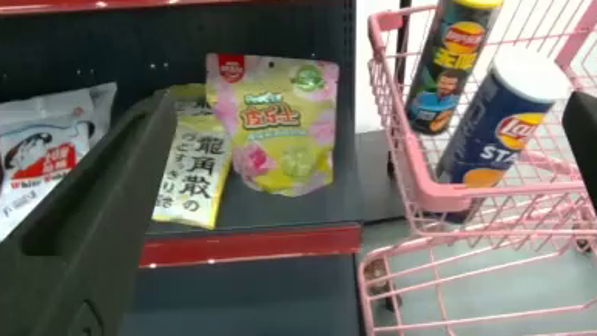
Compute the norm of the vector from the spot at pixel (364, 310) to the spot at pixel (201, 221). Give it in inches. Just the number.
18.0
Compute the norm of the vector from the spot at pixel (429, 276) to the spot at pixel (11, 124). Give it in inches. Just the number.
34.4
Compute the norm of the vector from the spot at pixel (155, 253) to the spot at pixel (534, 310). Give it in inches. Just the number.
32.3
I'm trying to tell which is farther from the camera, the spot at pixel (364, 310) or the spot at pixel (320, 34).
spot at pixel (364, 310)
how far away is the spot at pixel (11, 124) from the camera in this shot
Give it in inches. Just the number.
30.8
